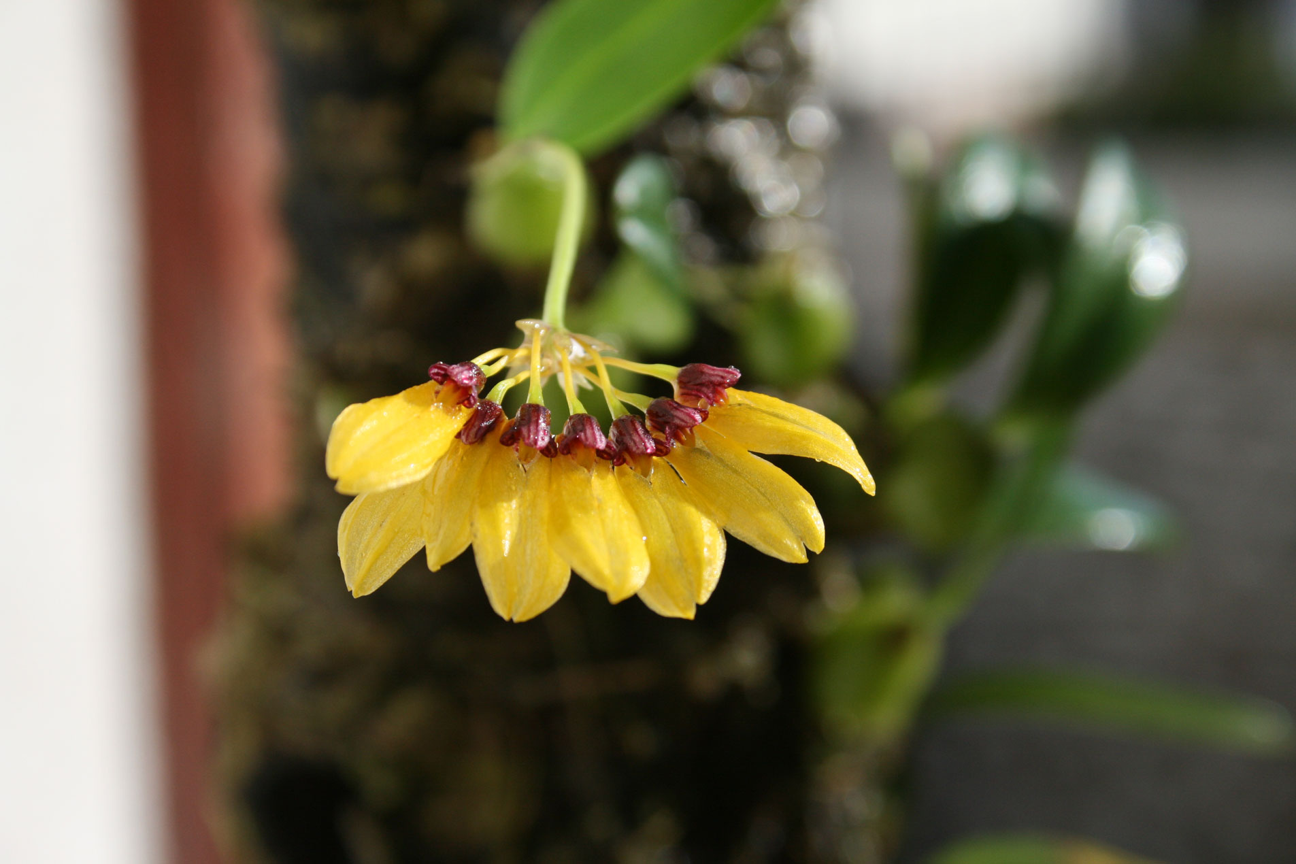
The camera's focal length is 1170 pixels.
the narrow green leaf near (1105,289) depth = 0.112m
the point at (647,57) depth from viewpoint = 0.093m
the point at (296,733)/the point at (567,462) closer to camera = The point at (567,462)
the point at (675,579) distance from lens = 0.068m
